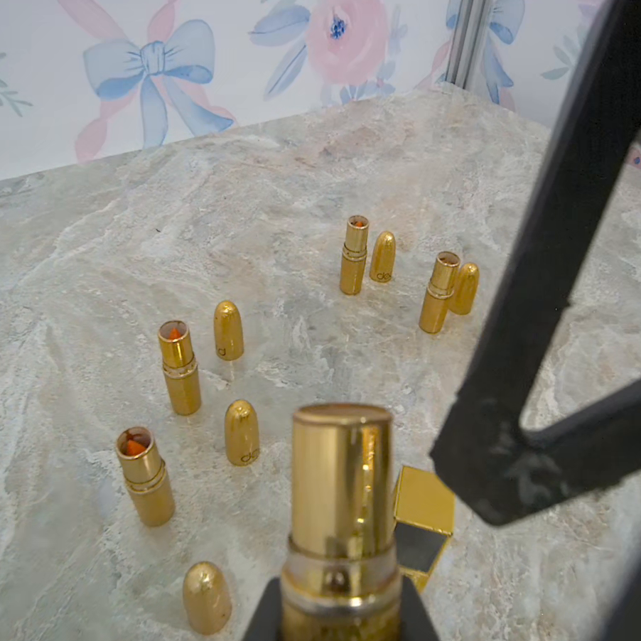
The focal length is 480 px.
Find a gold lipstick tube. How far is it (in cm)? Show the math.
Position in the image: (338, 578)
Opposite edges: (281, 573), (400, 573)
Apparent size = 400 - 281 = 119 px
Actual size: about 1.8 cm
Depth = focal length * actual size / apparent size = 480 * 1.8 / 119 = 7.3 cm
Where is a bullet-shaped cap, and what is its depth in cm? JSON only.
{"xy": [205, 584], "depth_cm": 19.5}
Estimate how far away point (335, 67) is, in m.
0.662
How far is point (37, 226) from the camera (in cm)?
41.6
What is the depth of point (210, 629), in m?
0.212
